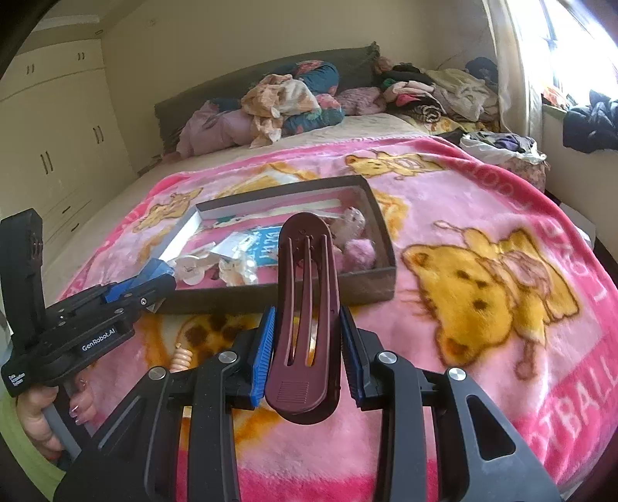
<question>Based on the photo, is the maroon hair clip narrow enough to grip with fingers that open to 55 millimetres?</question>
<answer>Yes</answer>
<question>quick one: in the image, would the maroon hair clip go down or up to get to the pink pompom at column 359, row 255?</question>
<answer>Up</answer>
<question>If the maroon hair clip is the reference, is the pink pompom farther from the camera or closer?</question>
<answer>Farther</answer>
